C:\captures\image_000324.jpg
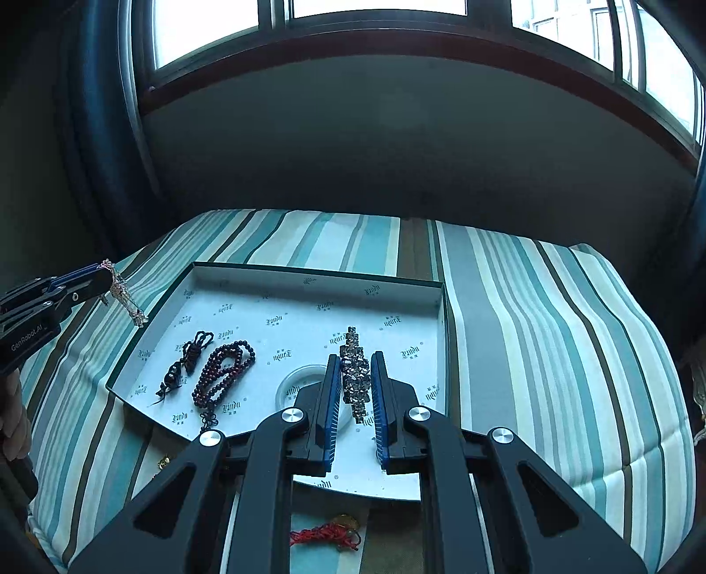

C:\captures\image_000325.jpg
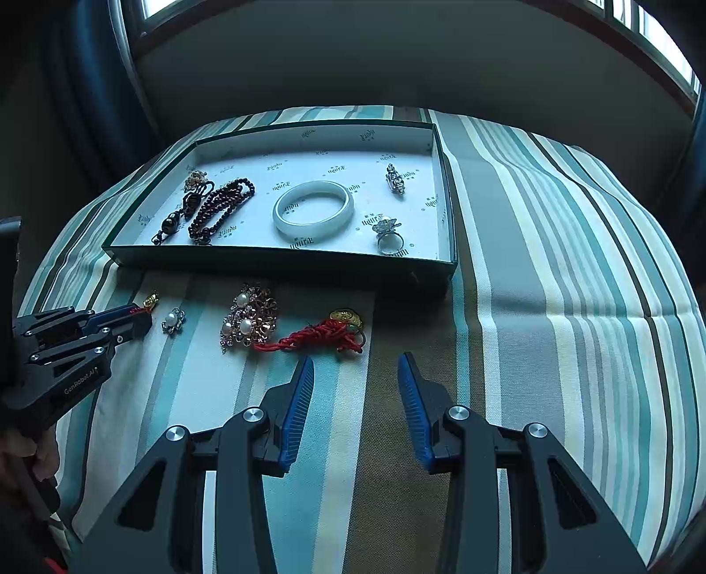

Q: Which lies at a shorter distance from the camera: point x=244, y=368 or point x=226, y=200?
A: point x=244, y=368
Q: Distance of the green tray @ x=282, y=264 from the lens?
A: 16.3 cm
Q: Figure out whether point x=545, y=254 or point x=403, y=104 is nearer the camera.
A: point x=545, y=254
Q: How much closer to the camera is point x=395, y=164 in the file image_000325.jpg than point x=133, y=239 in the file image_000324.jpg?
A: 38.1 cm
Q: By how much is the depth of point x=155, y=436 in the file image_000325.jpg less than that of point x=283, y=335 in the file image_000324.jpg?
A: 15.1 cm
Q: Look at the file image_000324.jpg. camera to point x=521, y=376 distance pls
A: 22.4 cm
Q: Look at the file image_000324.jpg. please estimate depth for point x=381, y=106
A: 51.9 cm
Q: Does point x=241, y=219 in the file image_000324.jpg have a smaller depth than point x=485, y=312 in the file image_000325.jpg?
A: no
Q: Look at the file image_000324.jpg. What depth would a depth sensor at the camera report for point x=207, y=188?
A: 74.4 cm
